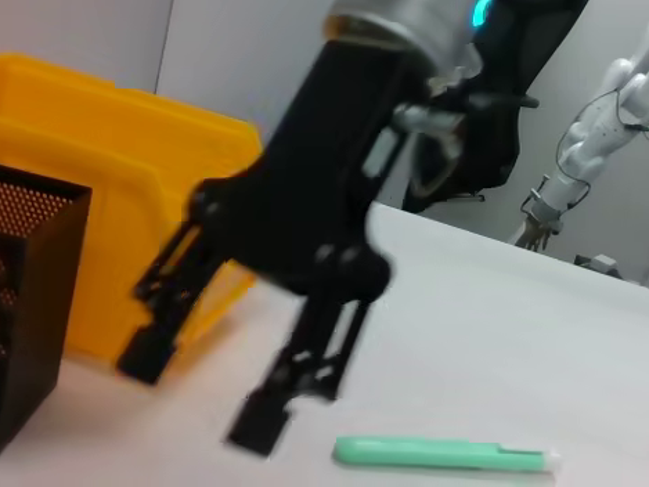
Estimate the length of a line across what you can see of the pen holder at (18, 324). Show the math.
Real size ≈ 12.1 cm
Edge pixels: (14, 169), (14, 435)
Size in the image = 435 − 169 = 266 px
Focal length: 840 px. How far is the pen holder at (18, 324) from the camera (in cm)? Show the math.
Distance = focal length × real size ÷ size in the image = 840 × 12.1 ÷ 266 = 38.2 cm
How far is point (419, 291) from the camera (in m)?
0.668
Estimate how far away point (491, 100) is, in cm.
221.7
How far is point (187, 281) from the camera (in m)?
0.326
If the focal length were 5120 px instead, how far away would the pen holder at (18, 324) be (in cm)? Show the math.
Distance = focal length × real size ÷ size in the image = 5120 × 12.1 ÷ 266 = 232.9 cm
